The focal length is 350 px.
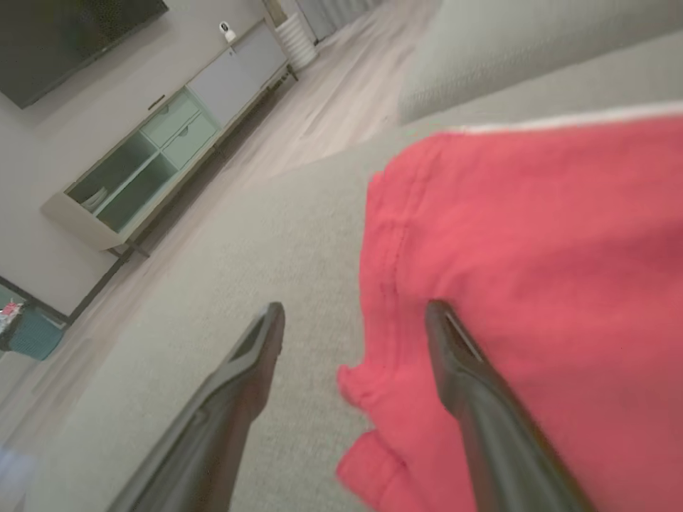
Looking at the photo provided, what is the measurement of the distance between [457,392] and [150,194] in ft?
7.62

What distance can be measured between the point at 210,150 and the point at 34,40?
3.256ft

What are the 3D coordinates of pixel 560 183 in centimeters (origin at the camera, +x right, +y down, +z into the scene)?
(6.4, -2.1, 10.1)

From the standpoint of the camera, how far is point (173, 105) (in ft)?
7.05

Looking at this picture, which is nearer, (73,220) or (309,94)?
(73,220)

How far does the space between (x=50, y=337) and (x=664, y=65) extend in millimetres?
2485

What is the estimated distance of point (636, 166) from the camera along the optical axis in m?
0.10

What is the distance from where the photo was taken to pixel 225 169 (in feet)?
7.61

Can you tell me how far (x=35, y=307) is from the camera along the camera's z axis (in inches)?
72.62

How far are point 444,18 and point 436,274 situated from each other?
0.63 metres

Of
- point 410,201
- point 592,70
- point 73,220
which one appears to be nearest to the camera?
point 410,201

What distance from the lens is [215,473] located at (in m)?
0.06

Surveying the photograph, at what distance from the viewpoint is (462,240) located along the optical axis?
0.11 meters

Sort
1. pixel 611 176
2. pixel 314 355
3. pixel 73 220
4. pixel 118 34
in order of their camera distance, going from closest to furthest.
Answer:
pixel 611 176
pixel 314 355
pixel 73 220
pixel 118 34

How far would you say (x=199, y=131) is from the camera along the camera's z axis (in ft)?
7.38

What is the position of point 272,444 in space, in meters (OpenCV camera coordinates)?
(-0.034, 0.094, 0.167)

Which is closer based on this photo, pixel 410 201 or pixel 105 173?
pixel 410 201

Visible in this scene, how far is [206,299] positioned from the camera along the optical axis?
1.052 ft

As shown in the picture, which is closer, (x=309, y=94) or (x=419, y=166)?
(x=419, y=166)

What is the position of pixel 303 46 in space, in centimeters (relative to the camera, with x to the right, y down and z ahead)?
(-32.4, -179.4, 314.2)

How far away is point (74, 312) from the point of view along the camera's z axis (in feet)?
6.38

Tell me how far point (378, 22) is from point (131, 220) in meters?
2.33

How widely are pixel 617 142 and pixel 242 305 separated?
0.24 metres
